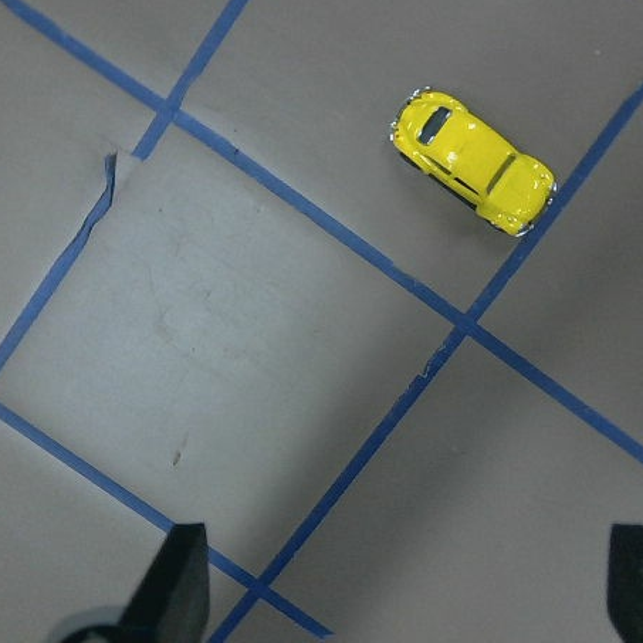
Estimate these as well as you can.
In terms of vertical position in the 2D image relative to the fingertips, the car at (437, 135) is further up.
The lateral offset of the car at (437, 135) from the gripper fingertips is 3.8cm to the right.
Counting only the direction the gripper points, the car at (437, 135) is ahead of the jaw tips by 25.6cm.
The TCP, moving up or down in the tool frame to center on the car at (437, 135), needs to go 13.2cm up.
